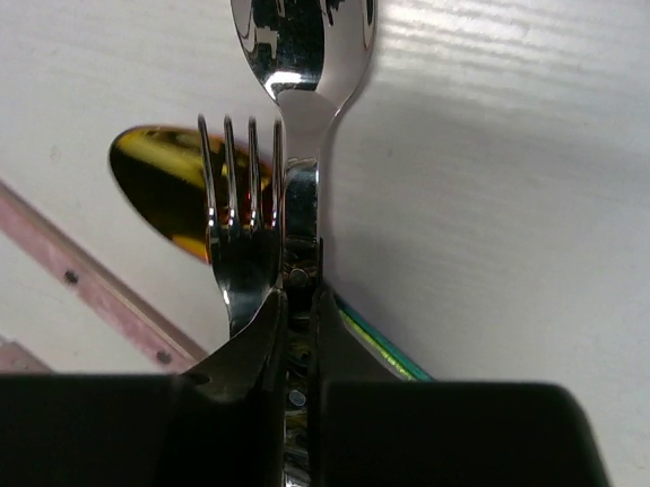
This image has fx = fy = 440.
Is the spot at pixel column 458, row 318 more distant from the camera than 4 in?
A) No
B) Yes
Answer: B) Yes
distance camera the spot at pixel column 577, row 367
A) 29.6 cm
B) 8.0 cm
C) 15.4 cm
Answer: C) 15.4 cm
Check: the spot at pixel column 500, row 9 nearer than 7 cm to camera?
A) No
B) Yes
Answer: A) No
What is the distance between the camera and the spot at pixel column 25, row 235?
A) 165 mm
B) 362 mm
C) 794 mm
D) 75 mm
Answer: A) 165 mm
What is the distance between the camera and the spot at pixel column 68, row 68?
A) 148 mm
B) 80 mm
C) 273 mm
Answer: A) 148 mm
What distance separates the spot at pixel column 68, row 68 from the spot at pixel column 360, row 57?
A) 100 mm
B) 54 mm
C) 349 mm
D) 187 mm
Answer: A) 100 mm
